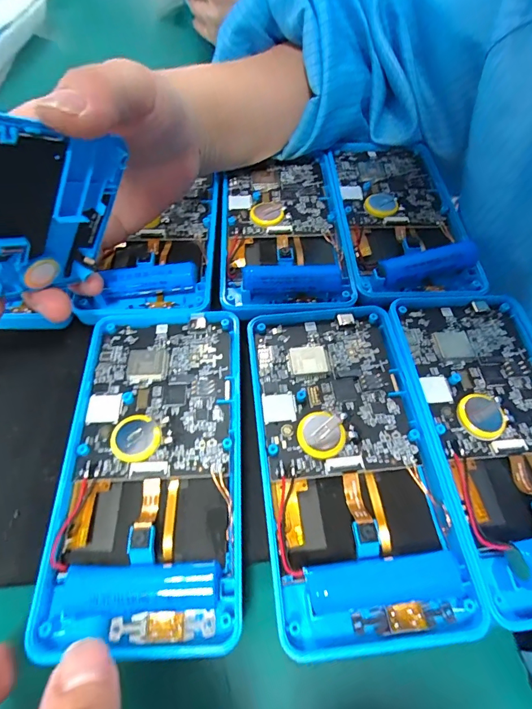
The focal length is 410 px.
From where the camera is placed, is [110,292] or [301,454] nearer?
[301,454]

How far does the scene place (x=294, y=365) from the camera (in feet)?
0.628

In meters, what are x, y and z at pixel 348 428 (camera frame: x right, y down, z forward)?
(0.035, 0.032, 0.176)

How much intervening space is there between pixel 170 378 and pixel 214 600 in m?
0.093

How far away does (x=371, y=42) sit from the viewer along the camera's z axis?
0.826 ft

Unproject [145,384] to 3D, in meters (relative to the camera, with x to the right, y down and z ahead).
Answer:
(-0.055, 0.014, 0.188)

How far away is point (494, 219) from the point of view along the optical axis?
222 millimetres

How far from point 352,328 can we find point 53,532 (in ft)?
0.505

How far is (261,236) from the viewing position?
0.242m

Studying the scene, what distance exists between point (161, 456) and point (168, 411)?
0.021 m

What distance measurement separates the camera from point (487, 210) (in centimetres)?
22.3

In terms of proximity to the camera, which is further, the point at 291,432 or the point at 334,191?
the point at 334,191

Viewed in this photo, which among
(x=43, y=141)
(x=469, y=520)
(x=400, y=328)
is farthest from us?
(x=400, y=328)

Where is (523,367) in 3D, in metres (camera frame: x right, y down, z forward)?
(0.123, 0.006, 0.195)

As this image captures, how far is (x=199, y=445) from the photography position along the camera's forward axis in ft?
0.566

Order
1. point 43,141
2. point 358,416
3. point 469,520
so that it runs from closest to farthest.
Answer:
1. point 43,141
2. point 469,520
3. point 358,416

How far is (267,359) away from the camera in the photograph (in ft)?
0.642

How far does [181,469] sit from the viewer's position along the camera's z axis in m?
0.167

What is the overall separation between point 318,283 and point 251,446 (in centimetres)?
9.2

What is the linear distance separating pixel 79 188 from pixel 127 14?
1.573 feet

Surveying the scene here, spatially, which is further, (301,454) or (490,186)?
(490,186)

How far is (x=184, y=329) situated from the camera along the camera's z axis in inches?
8.08

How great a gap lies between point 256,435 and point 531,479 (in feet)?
0.372
